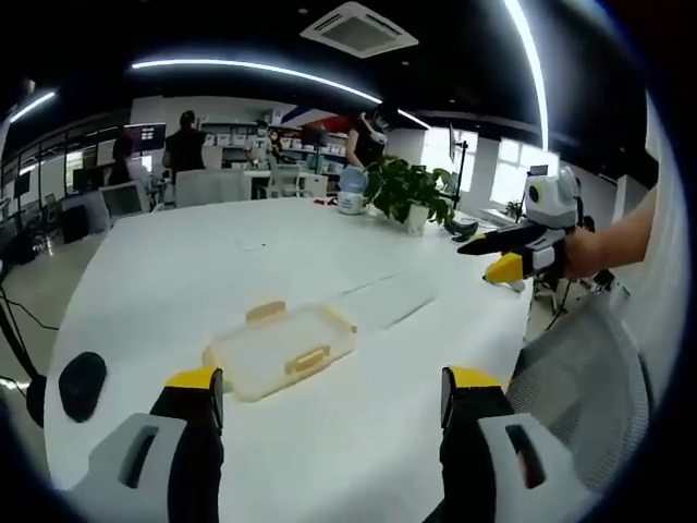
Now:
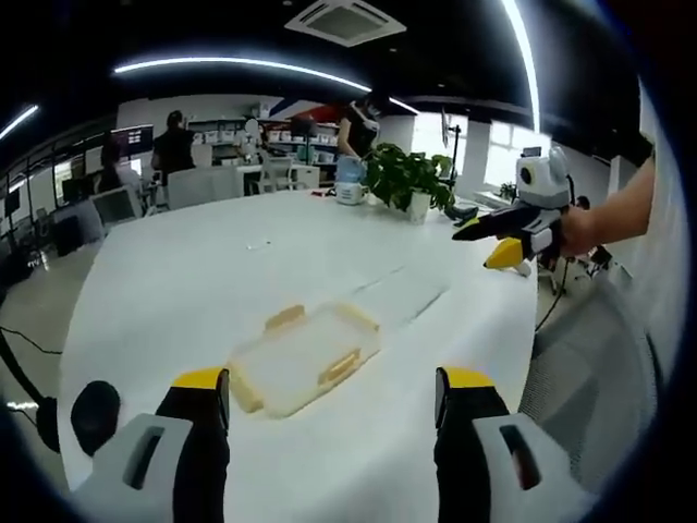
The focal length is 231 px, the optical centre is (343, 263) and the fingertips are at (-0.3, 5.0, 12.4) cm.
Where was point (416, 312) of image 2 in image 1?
[396, 318]
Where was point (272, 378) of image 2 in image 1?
[246, 365]
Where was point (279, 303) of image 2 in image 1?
[264, 299]
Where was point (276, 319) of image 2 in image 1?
[256, 312]
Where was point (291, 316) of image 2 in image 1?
[270, 310]
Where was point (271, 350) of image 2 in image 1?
[251, 340]
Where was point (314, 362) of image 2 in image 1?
[287, 354]
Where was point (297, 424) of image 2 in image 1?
[266, 409]
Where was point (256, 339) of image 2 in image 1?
[237, 329]
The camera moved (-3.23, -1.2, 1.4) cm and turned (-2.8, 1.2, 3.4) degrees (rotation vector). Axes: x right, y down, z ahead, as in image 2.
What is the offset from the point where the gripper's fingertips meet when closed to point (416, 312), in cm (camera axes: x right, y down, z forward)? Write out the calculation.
Same point in image 1: (396, 318)
Lens distortion: small
Corrected for the turn = (396, 318) rotated by (2.8, -1.2, -3.4) degrees = (393, 303)
Parallax in x = 393 - 416 = -23 px
Pixels from centre = 393 - 343 = 50 px
Depth = (focal length * move right - pixels from centre * move ahead) / parallax = (231 * (-3.23) - 50 * 1.4) / (-23) = (-746.13 - 70) / (-23) = -816.13 / (-23) = 35.5 cm
Right of the camera: about 11.8 cm
Down from the camera: about 7.9 cm
From the fingertips = (right, down, depth) - fingertips = (11.8, 7.9, 35.5) - (-0.3, 5.0, 12.4) = (12.1, 2.9, 23.1) cm
Would closing now pinch that exact spot? no
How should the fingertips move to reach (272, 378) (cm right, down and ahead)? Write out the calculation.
Same point in image 1: (246, 365)
Lens distortion: too large to triangulate
Depth: about 22.4 cm
Right of the camera: about -7.8 cm
Down from the camera: about 12.7 cm
From the fingertips = (right, down, depth) - fingertips = (-7.8, 12.7, 22.4) - (-0.3, 5.0, 12.4) = (-7.5, 7.7, 10.0) cm
Would closing now pinch that exact spot? no
